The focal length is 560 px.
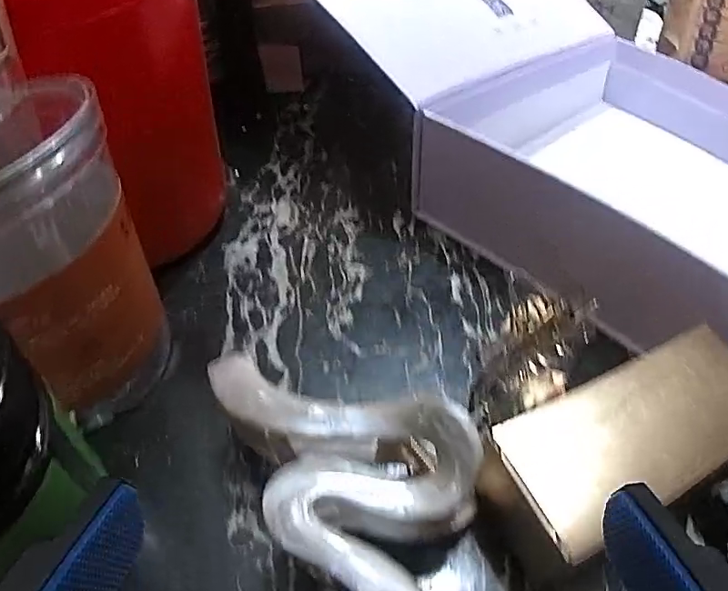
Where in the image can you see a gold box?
[626, 434]

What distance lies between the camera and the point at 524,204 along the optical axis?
22.4cm

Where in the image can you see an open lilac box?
(661, 215)

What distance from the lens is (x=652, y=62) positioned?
0.334m

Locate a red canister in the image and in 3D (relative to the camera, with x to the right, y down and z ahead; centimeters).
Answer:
(116, 79), at (-9.3, -8.2, 18.5)

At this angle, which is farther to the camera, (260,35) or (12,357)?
(260,35)

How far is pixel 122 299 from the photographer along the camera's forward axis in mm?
176

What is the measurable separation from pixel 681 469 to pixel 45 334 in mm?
195

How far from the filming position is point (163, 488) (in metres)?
0.176

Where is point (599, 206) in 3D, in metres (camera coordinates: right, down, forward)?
(0.089, -0.034, 0.197)

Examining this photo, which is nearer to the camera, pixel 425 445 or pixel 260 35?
pixel 425 445

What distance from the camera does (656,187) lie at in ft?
0.980

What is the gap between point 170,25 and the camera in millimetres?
191

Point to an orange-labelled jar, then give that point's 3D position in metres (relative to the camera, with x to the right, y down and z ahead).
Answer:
[42, 251], at (-0.092, -0.014, 0.141)

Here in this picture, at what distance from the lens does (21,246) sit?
0.135 meters

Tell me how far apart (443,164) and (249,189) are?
0.365 ft

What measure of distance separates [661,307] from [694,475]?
0.260 feet

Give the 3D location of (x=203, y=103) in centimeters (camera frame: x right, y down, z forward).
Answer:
(-7.2, -8.7, 23.3)

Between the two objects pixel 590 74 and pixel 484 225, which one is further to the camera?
pixel 590 74

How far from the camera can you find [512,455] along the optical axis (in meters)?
0.143
